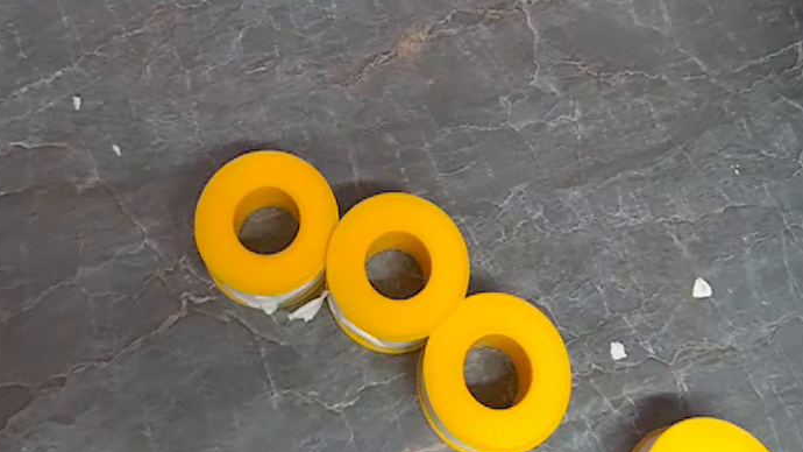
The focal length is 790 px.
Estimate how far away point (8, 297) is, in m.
0.323
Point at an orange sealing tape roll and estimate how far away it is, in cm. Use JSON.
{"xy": [264, 178], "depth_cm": 32.3}
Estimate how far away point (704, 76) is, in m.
0.383
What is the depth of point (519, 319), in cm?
31.1
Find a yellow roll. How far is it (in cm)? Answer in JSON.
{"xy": [497, 319], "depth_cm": 31.0}
